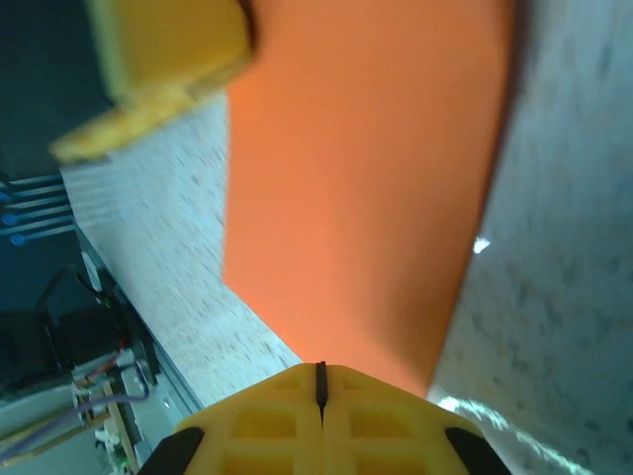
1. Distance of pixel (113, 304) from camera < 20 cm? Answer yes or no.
no
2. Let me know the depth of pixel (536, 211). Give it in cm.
6.2
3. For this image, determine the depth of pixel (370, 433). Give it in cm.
7.2
